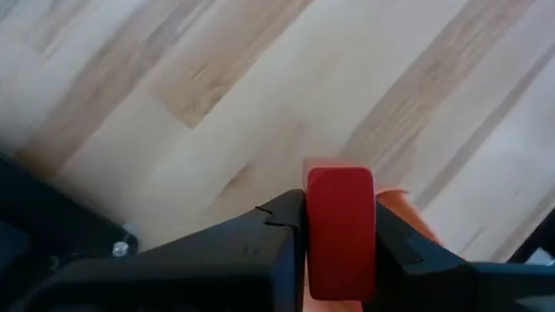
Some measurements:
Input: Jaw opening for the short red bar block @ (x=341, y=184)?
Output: Looks like 1.5 centimeters.
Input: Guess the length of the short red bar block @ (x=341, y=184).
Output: I'd put the short red bar block @ (x=341, y=184) at 3.0 centimeters.
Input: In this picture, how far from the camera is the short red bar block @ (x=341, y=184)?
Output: 7.3 centimeters from the camera.
